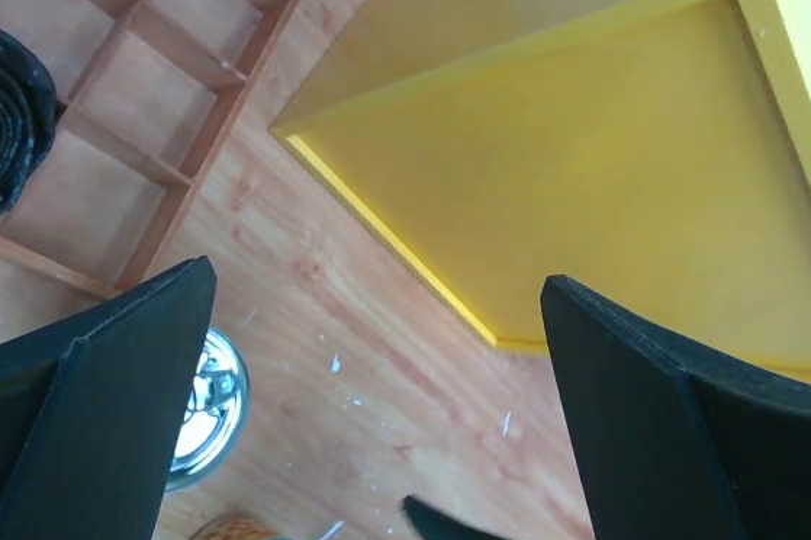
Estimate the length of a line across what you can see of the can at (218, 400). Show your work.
Physical size ≈ 6.8 cm
Endpoints: (198, 479), (233, 348)
Size in pixels = sqrt((233 - 198)^2 + (479 - 348)^2) = 136 px
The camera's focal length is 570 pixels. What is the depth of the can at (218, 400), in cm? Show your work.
Distance = focal length * physical size / size in pixels = 570 * 6.8 / 136 = 28.5 cm
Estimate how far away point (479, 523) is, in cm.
58.8
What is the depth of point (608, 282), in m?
0.423
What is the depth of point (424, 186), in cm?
43.3
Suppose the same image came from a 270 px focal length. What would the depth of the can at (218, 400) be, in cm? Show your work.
Distance = focal length * physical size / size in pixels = 270 * 6.8 / 136 = 13.5 cm
